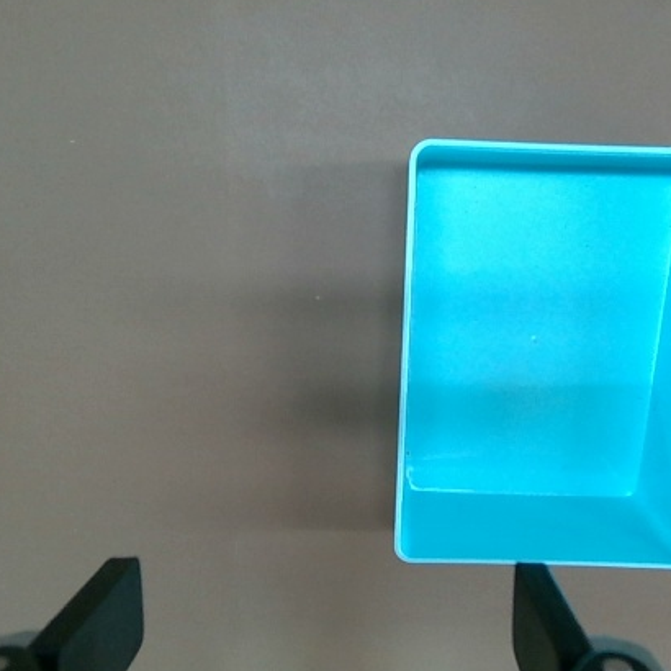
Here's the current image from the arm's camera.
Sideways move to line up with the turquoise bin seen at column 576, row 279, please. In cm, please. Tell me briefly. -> Approximately 18.7 cm to the right.
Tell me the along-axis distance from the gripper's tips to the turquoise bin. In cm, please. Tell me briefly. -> 38.7 cm from the fingertips.
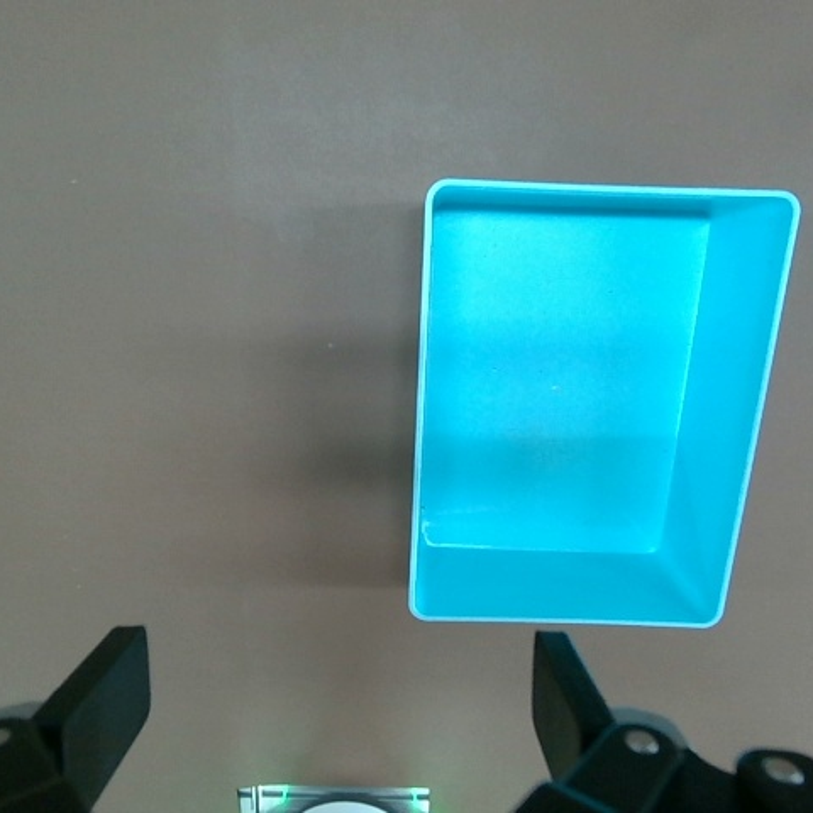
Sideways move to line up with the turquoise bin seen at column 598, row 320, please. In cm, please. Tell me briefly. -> Approximately 18.5 cm to the right.
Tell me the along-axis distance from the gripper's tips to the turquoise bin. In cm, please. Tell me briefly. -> 38.4 cm from the fingertips.
